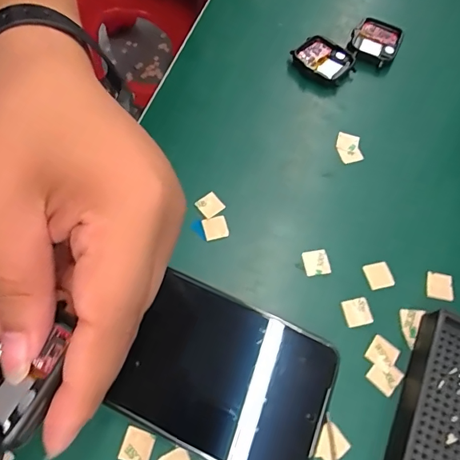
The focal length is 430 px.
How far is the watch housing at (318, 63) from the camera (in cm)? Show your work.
Edges: (299, 46), (348, 74)
Physical span ≈ 4.6 cm
Span in pixels = √((348 - 299)² + (74 - 46)²) = 56 px
Depth = focal length × physical span / span in pixels = 430 × 4.6 / 56 = 35.3 cm
